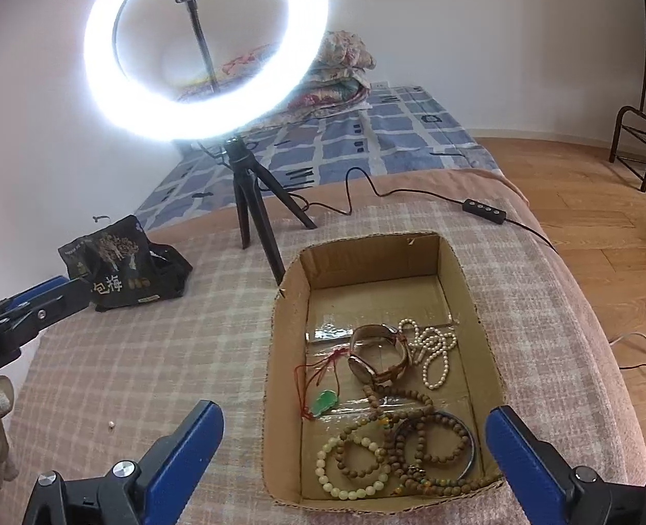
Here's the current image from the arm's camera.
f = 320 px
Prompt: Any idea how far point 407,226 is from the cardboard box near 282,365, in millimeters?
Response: Roughly 282 millimetres.

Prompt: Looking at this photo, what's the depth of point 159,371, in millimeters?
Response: Roughly 354 millimetres.

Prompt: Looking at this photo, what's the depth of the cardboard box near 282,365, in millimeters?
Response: Roughly 267 millimetres.

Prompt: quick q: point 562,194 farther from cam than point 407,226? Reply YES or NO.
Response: YES.

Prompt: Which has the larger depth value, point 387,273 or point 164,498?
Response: Point 387,273.

